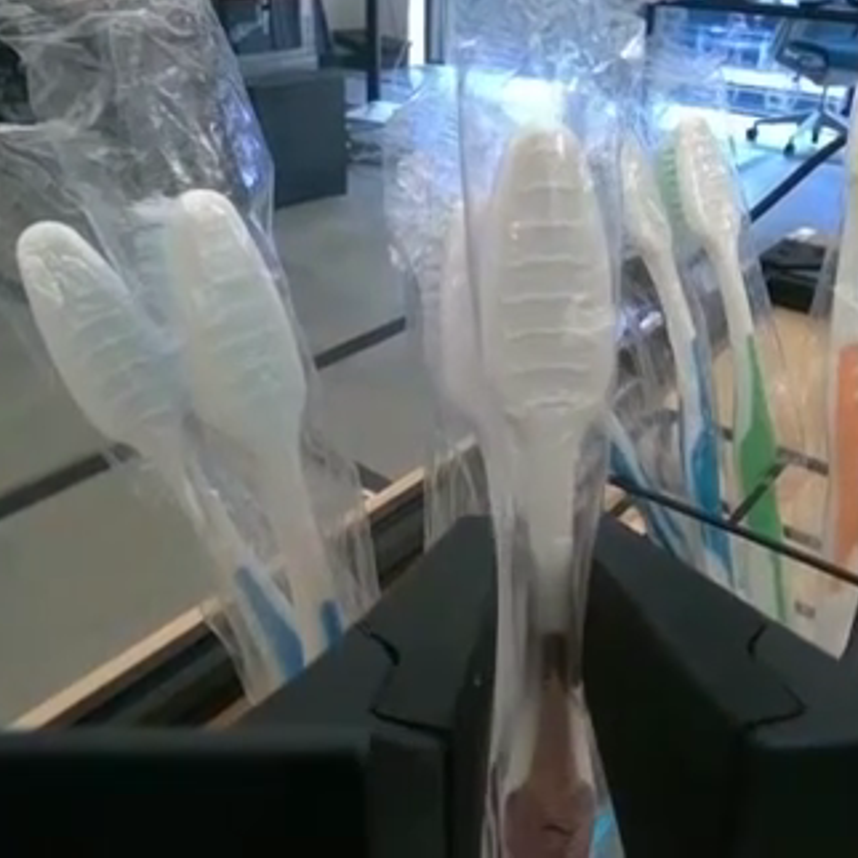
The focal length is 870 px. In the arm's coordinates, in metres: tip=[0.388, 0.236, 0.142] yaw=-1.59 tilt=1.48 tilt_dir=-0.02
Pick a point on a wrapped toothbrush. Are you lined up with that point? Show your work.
Wrapped toothbrush: at (542, 326)
Spot straight below the gripper: (540, 536)
Gap right in the image ≈ -0.001 m
Gap up in the image ≈ 0.001 m
Image right, in the arm's axes = (cos(yaw), sin(yaw)) = (cos(-1.59), sin(-1.59)) = (-0.019, -1.000)
Image up, in the arm's axes = (-sin(yaw), cos(yaw)) = (1.000, -0.019)
Move = gap right · image right + gap up · image up = -0.001 · (-0.019, -1.000) + 0.001 · (1.000, -0.019) = (0.001, 0.001) m
Target = tip + move = (0.388, 0.236) + (0.001, 0.001) = (0.389, 0.237) m
Length of the move = √(0.001² + 0.001²) = 0.001 m
Lined up (within 0.02 m)? 0.001 < 0.02, so yes
